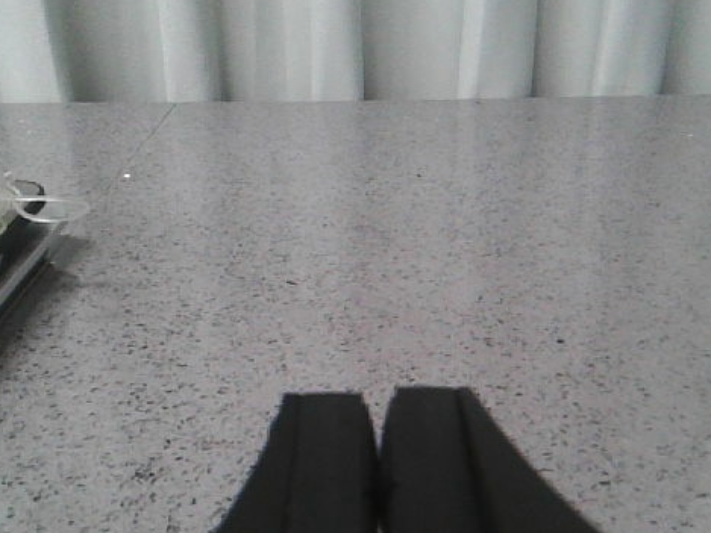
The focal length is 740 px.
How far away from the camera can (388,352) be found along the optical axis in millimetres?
305

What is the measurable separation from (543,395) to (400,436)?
193 mm

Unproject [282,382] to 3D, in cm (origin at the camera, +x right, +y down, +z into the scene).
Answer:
(-2.8, 4.4, 28.8)

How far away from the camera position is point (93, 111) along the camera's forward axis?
2.131 ft

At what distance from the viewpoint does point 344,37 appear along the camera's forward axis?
66.8 centimetres

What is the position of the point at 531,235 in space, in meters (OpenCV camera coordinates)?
(0.097, -0.017, 0.409)

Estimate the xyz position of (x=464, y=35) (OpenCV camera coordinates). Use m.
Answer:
(0.100, -0.213, 0.682)

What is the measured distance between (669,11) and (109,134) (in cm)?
50.2

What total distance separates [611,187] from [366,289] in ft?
0.689

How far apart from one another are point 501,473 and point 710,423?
0.210m

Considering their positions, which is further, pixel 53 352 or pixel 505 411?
pixel 53 352

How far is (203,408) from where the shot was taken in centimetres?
27.3

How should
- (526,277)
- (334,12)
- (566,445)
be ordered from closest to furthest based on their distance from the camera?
(566,445)
(526,277)
(334,12)

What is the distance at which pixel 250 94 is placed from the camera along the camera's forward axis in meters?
0.712

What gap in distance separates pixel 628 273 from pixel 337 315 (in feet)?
0.484

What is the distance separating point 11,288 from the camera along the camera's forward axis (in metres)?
0.315

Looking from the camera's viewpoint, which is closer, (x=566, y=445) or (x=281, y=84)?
(x=566, y=445)

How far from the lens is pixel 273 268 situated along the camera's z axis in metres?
0.373

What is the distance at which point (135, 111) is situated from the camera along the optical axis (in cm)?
64.9

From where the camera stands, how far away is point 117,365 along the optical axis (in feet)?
0.980

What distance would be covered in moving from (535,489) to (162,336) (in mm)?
255

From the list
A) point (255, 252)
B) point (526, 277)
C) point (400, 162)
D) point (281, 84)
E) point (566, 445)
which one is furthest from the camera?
point (281, 84)

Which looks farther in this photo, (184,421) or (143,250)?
(143,250)
